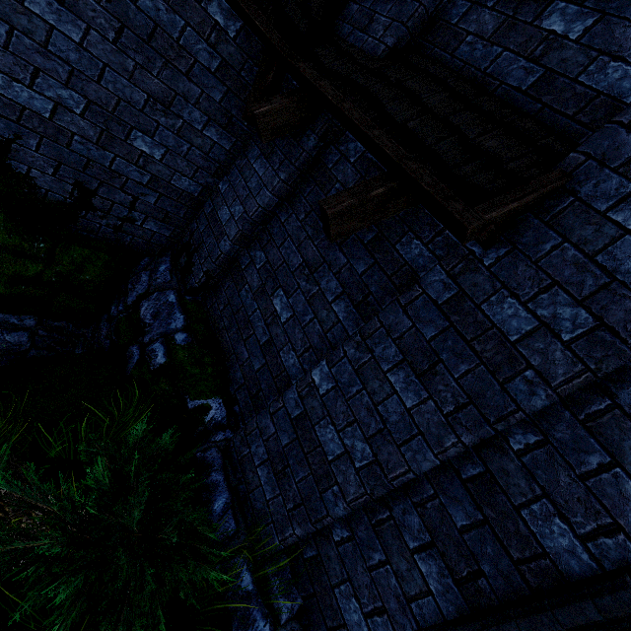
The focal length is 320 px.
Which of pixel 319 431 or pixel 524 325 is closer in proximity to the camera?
pixel 524 325

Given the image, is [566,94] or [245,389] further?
[245,389]

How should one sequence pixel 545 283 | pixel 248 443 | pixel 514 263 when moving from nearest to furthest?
pixel 545 283 < pixel 514 263 < pixel 248 443

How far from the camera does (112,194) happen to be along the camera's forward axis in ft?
12.5

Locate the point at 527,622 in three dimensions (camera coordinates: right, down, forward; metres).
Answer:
(1.08, 1.56, 1.60)

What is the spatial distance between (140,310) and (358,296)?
110 inches

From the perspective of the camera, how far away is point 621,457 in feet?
5.21

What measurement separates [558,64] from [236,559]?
4268 mm

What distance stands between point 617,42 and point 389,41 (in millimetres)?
1632

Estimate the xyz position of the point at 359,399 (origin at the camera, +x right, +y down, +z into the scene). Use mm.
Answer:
(319, 613, 2295)

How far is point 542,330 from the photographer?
67.2 inches

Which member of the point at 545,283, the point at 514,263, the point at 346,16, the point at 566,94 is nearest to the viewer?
the point at 545,283

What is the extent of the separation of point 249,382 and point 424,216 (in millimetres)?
2310

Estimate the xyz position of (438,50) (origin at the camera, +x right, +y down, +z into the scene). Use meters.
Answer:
(1.04, -2.25, 2.68)

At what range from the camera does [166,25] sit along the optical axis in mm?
2889

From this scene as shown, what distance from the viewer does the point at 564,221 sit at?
68.4 inches

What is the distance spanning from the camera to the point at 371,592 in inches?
86.7

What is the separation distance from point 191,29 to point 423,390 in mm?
3816

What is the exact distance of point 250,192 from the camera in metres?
3.60

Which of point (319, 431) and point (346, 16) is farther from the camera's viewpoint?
point (346, 16)

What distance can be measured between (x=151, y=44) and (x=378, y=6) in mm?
2136

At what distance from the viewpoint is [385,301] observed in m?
2.55

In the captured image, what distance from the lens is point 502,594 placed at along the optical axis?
177 cm
